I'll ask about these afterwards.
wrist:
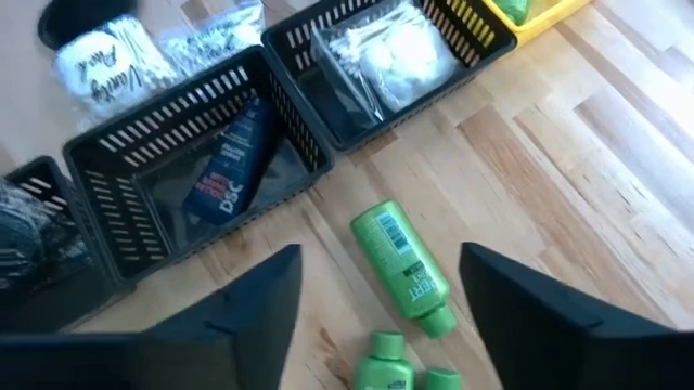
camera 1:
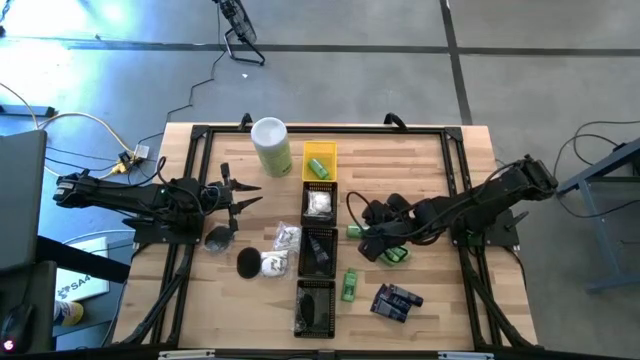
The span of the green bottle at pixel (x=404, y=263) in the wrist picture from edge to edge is 0.04 m.
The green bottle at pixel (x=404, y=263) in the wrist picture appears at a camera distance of 0.24 m.
